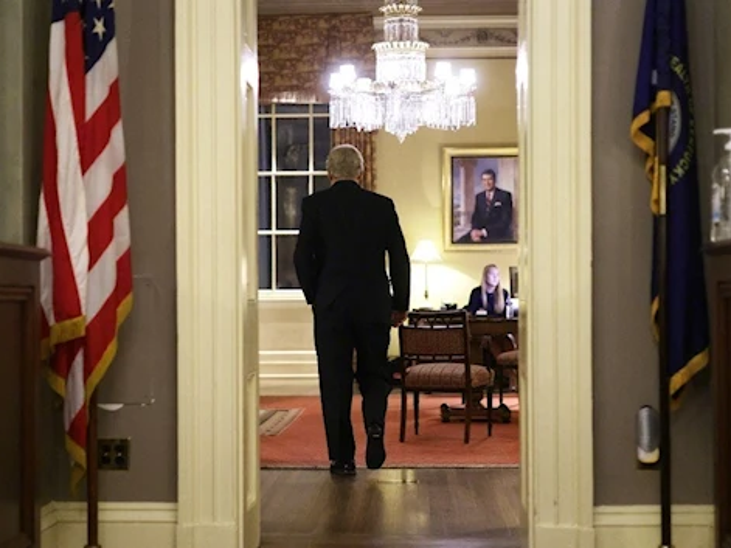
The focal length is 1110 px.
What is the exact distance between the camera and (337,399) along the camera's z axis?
5603mm

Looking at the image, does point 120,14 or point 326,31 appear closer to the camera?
point 120,14

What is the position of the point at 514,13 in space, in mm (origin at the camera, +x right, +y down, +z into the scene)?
(1379, -2413, 10273)

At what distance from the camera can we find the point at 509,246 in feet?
34.4

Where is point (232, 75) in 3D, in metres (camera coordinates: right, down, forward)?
(-0.47, -0.70, 3.94)

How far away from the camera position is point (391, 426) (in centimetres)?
795

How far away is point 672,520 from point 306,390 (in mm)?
6547

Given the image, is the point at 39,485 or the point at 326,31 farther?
the point at 326,31

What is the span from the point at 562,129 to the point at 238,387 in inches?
57.2

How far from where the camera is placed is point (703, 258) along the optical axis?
374 centimetres

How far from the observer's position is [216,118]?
3.93 metres

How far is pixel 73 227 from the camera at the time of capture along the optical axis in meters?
3.69

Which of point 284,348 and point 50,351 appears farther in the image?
point 284,348

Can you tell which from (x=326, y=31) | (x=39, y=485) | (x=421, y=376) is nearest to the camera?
(x=39, y=485)

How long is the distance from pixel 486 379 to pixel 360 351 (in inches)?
60.2

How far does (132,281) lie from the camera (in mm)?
3939

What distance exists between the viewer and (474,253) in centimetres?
1052

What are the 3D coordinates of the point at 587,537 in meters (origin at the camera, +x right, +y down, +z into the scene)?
(0.77, 0.91, 3.83)

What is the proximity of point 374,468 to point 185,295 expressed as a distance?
84.4 inches

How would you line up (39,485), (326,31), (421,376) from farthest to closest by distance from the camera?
(326,31), (421,376), (39,485)

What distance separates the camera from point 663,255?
145 inches

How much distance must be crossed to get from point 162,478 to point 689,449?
6.13ft

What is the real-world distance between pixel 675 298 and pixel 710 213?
1.13ft
